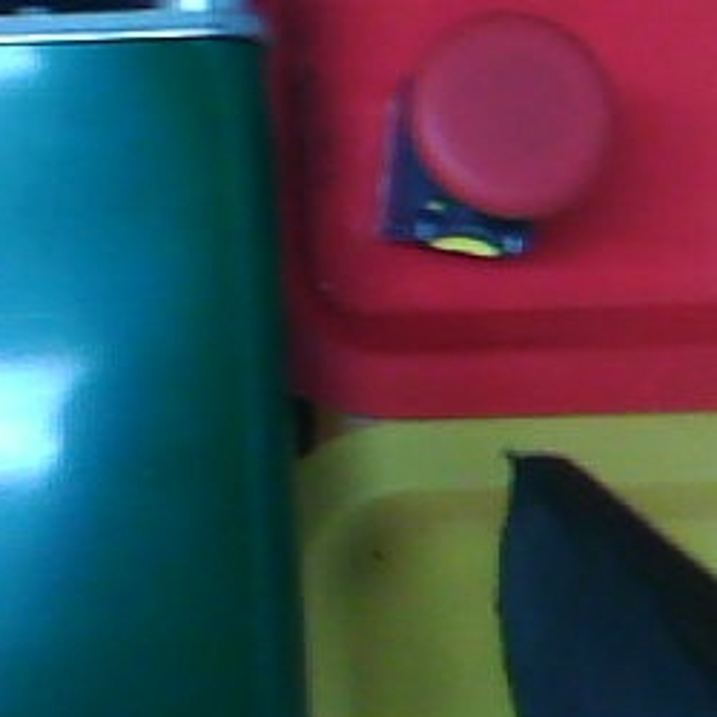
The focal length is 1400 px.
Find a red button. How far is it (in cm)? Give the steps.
Pixel: (506, 98)
Edge pixels: (441, 43), (587, 189)
Apparent size = sqrt((587 - 441)^2 + (189 - 43)^2) = 206 px
Real size ≈ 3.8 cm
Distance = focal length * real size / apparent size = 1400 * 3.8 / 206 = 25.8 cm
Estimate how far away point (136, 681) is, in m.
0.254
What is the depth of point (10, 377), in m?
0.263
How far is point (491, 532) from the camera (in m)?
0.323
